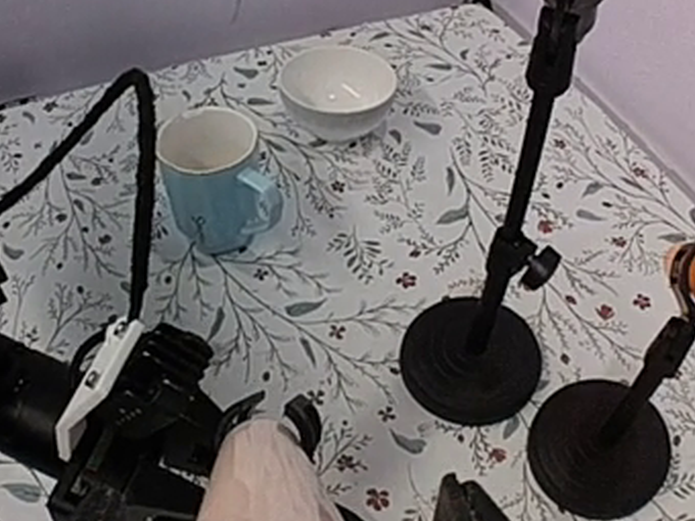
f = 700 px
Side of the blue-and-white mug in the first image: left.
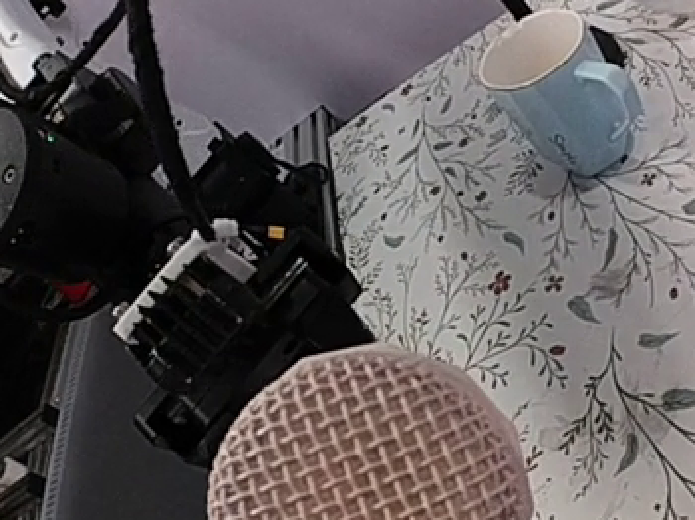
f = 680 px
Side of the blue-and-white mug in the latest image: right.
